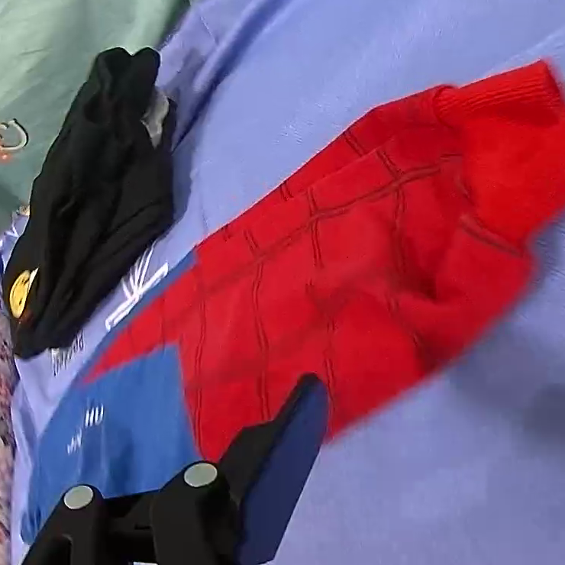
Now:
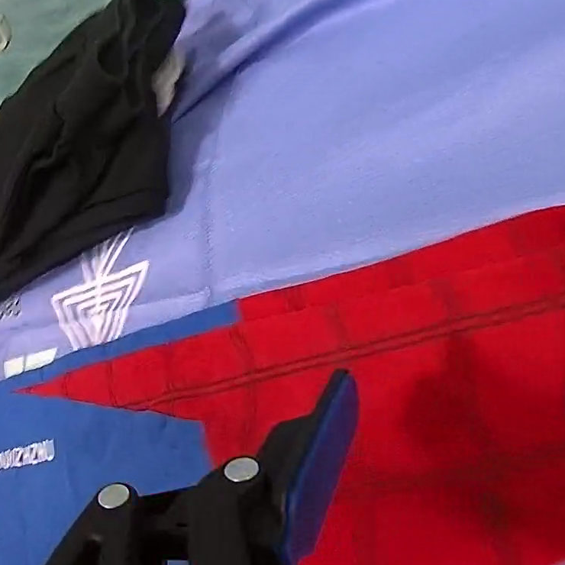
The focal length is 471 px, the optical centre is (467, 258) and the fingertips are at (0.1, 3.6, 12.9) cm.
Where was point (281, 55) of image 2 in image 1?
[243, 64]
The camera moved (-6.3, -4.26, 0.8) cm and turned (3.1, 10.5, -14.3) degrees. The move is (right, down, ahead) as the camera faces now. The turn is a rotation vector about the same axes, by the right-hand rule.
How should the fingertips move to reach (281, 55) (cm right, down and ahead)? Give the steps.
Match in image 1: (243, 64)
Lens distortion: too large to triangulate
Estimated depth ≈ 27.8 cm
Right of the camera ≈ -12.6 cm
Down from the camera ≈ -13.7 cm
From the fingertips = (right, down, depth) - fingertips = (-12.6, -13.7, 27.8) - (0.1, 3.6, 12.9) = (-12.7, -17.3, 14.9) cm
Between the fingers? no
